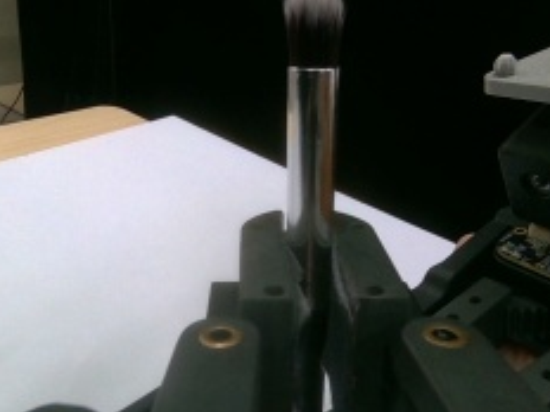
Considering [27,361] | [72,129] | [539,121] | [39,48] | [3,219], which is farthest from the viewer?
[39,48]

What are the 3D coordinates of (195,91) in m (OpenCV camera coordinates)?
(-0.198, -0.283, 1.274)

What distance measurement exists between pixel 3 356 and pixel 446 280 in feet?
0.74

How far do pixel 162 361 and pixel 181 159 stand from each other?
0.873ft

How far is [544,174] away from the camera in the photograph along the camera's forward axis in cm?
13.2

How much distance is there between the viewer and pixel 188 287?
1.131 feet

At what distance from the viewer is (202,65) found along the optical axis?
1.23m

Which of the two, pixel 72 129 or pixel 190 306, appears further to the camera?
pixel 72 129

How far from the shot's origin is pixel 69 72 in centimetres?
136.0

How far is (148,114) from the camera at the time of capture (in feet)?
4.65

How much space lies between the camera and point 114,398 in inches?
10.02

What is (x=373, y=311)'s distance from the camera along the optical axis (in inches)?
2.74

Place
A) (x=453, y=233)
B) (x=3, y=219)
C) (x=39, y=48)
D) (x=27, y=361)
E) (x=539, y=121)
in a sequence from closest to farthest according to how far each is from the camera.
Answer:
1. (x=539, y=121)
2. (x=27, y=361)
3. (x=3, y=219)
4. (x=453, y=233)
5. (x=39, y=48)

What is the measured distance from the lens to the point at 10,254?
330 millimetres

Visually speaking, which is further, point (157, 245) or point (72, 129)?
point (72, 129)

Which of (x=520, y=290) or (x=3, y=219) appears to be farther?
(x=3, y=219)

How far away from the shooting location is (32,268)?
1.061 feet

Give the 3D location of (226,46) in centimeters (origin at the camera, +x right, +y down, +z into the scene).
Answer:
(-11.1, -36.1, 116.9)

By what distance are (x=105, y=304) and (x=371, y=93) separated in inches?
31.98

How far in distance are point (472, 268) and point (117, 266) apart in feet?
0.82

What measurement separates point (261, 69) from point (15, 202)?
32.54 inches

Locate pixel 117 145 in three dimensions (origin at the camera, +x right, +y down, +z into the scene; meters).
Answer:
(-0.157, -0.060, 0.506)

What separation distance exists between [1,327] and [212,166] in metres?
0.28
